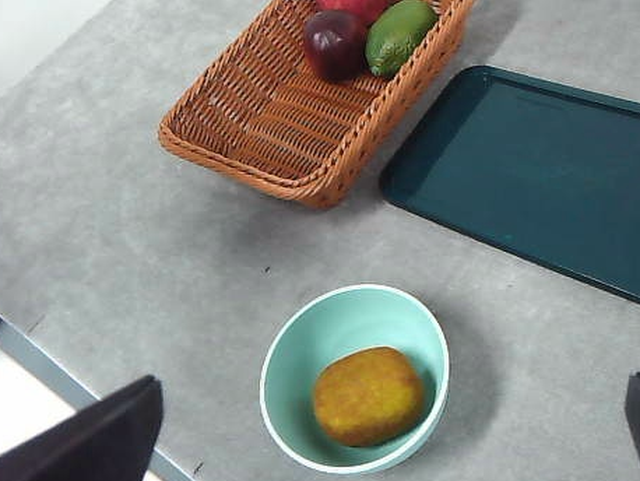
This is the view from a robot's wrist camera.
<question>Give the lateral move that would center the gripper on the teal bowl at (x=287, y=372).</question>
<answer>left: 7.1 cm</answer>
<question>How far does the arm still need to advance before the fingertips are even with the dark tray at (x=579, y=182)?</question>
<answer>35.8 cm</answer>
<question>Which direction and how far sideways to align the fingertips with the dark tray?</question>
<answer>right: 14.0 cm</answer>
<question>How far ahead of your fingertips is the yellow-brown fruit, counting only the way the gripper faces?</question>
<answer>21.9 cm</answer>
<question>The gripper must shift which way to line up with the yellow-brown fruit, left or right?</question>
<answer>left</answer>
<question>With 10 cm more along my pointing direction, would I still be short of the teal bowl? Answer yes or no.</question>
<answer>yes</answer>
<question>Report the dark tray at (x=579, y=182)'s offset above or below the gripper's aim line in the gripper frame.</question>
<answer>down: 5.8 cm</answer>
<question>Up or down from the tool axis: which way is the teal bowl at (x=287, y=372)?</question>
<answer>down</answer>
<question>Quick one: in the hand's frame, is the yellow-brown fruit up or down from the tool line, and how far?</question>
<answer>down: 15.4 cm</answer>
